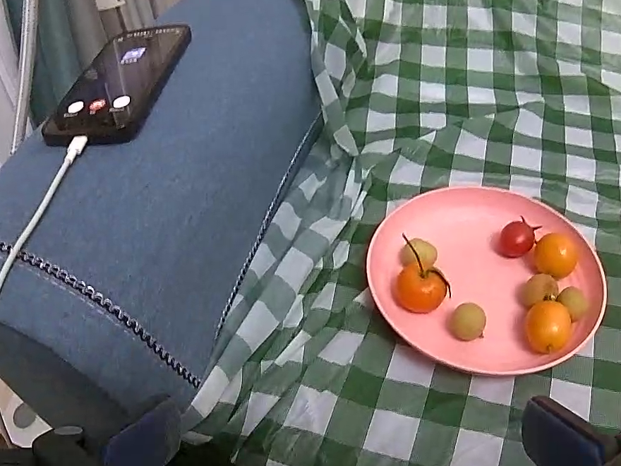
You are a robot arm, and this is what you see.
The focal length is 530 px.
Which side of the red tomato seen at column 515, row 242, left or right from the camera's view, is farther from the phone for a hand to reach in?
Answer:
Right
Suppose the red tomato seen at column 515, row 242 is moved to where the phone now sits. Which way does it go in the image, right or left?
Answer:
Left
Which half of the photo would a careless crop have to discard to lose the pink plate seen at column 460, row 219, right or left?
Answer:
Right
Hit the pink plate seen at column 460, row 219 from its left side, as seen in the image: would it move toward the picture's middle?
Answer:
No
